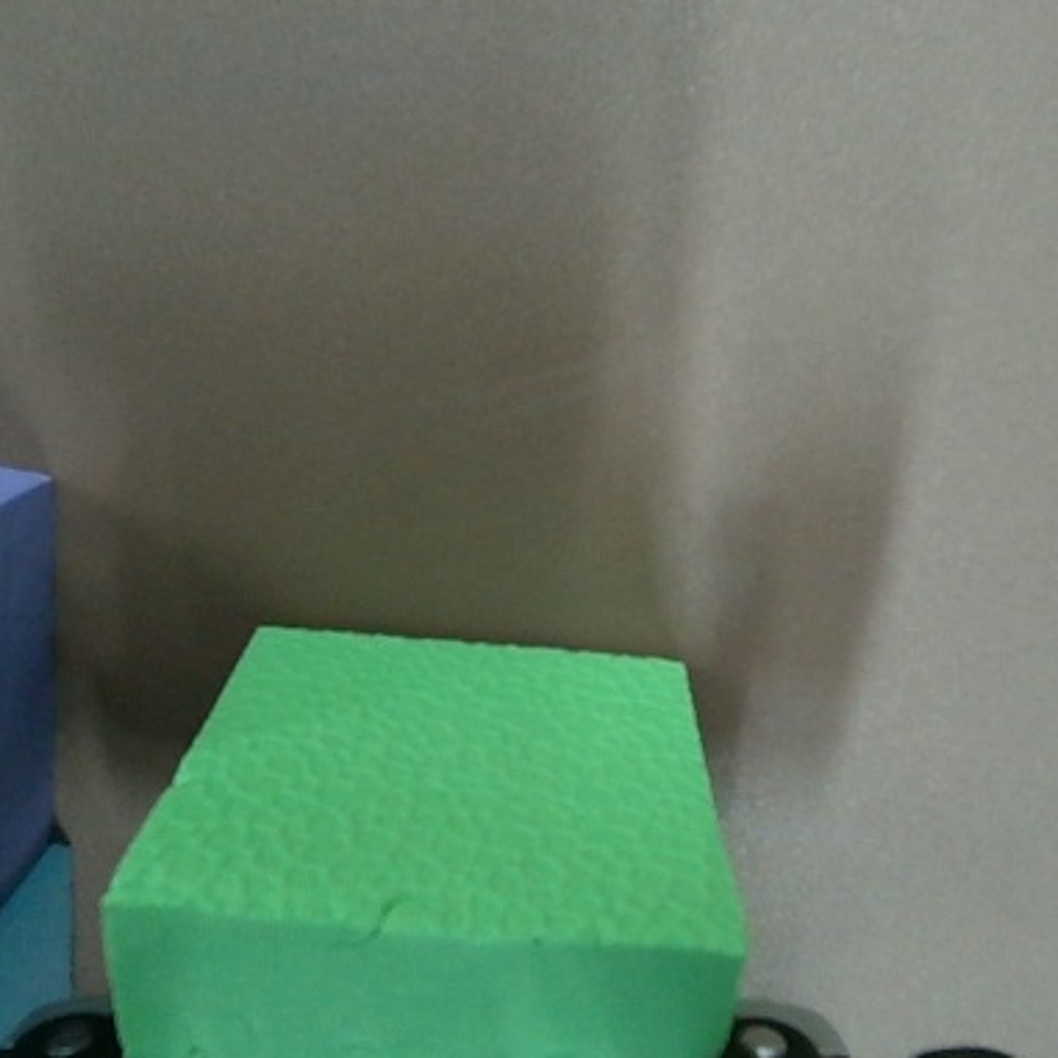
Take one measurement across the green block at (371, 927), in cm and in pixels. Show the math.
Actual size ≈ 5.9 cm
Edges: (104, 927), (742, 927)
Size in the image = 742 − 104 = 638 px
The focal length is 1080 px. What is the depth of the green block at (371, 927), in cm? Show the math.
Depth = focal length × actual size / size in the image = 1080 × 5.9 / 638 = 10.0 cm
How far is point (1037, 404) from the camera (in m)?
0.140
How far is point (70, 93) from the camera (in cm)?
13.3
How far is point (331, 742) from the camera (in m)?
0.123
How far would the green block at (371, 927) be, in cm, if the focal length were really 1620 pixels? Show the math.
Depth = focal length × actual size / size in the image = 1620 × 5.9 / 638 = 15.0 cm
